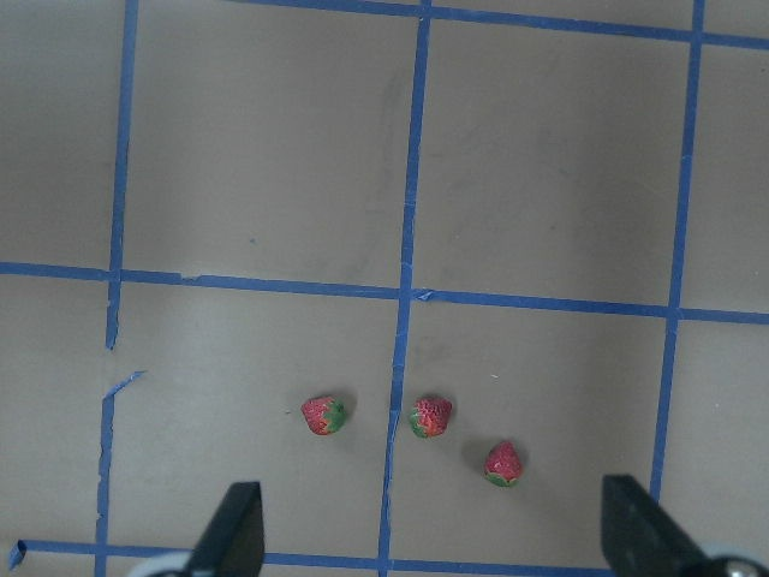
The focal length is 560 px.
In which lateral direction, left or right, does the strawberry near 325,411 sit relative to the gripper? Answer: From what I can see, left.
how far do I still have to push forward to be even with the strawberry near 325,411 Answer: 11.2 inches more.
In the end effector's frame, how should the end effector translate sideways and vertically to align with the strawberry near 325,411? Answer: Move 2.5 inches left and 2.8 inches down.
